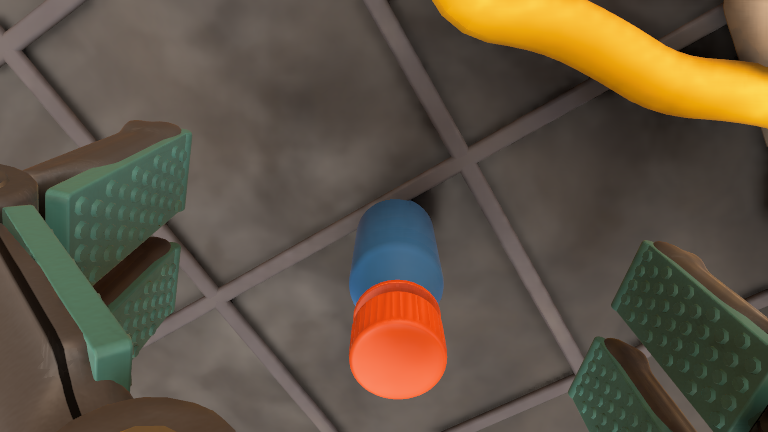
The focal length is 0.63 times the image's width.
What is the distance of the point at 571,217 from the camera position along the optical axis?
0.17 metres

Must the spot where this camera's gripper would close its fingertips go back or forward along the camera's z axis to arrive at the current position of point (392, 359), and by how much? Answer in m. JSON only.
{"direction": "back", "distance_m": 0.024}

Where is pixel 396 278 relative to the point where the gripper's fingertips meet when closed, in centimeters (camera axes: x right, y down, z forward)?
(-0.1, 0.0, -0.7)

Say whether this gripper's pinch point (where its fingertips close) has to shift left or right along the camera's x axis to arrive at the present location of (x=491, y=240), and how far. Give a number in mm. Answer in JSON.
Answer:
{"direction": "right", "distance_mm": 33}

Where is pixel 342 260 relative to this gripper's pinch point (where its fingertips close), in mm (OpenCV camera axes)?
(-19, 0, 45)

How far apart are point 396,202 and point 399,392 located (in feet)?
0.22

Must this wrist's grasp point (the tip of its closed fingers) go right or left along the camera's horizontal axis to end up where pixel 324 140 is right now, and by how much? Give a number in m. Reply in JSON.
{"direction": "left", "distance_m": 0.023}

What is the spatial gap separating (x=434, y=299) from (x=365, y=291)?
0.054 feet

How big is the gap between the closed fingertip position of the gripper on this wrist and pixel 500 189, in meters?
0.05

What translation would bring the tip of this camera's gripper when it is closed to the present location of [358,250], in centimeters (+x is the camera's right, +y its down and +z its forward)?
(-1.1, -0.6, 0.9)

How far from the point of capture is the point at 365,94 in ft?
0.50

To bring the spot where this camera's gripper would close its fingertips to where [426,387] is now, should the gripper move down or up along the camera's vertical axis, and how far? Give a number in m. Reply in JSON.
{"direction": "down", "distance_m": 0.022}

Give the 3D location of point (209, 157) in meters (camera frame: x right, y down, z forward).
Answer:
(-0.057, -0.019, 0.160)

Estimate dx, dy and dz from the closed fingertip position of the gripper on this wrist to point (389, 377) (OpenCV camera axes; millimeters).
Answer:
(-3, 20, -22)

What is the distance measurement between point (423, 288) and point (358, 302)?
16 mm

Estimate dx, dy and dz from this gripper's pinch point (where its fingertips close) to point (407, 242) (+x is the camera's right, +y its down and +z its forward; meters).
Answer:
(0.002, -0.008, 0.002)

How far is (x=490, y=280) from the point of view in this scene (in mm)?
176

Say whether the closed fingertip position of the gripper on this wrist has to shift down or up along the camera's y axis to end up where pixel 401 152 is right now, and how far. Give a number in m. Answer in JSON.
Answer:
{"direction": "up", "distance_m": 0.036}

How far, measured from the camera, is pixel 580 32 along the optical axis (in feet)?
0.40

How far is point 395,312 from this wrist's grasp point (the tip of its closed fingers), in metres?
0.03
